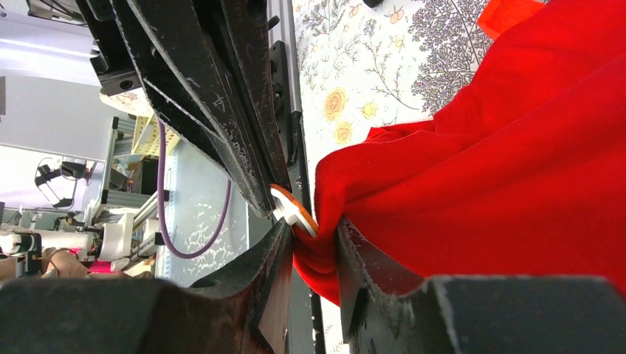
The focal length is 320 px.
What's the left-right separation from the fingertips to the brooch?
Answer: Left 8 millimeters.
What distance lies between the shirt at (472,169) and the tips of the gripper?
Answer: 73 millimeters.
